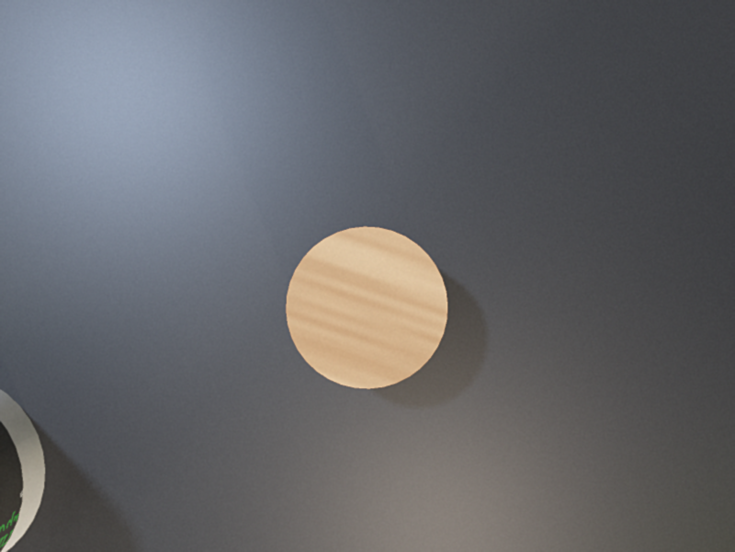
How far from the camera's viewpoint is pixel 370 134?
23.5 centimetres

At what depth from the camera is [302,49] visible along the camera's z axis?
235 mm

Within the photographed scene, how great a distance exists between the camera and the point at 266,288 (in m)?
0.236

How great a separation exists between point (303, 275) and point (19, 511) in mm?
107

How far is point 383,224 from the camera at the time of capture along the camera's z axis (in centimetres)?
23.5

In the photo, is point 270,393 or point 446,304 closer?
point 446,304

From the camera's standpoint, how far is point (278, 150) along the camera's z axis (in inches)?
9.26

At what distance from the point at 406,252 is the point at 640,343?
0.086 meters

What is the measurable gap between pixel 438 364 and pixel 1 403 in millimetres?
127

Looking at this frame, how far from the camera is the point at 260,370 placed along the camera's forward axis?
23.6 cm

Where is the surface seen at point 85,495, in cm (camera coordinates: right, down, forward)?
(-8.3, 6.5, 23.6)

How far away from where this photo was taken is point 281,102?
0.771 feet

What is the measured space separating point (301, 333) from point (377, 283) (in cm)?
2.2

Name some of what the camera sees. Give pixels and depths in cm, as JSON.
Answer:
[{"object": "cylinder", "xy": [367, 307], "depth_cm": 19.6}]

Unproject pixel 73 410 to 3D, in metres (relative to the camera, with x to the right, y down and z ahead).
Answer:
(-0.087, 0.040, 0.236)

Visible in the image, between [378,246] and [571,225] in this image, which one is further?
[571,225]

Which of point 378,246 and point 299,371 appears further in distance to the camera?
point 299,371

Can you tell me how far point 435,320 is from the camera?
0.642ft
